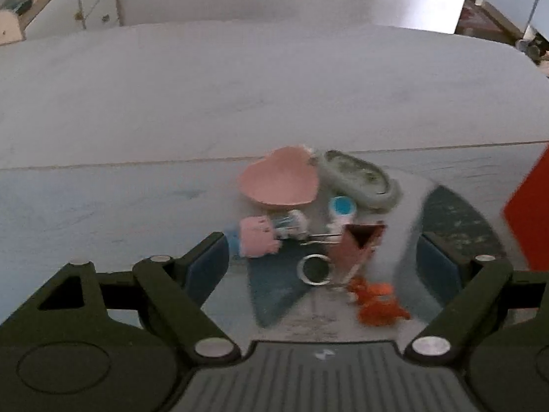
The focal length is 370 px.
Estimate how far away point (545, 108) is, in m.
0.505
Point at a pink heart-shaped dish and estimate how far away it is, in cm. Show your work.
Location: (284, 180)
Opposite edges: (241, 191), (316, 170)
Size in the image = √((316 − 241)² + (191 − 170)²) = 78 px
Actual size ≈ 7.1 cm
Distance = focal length × actual size / size in the image = 370 × 7.1 / 78 = 33.7 cm
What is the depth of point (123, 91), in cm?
37.1
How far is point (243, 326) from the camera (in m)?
0.235
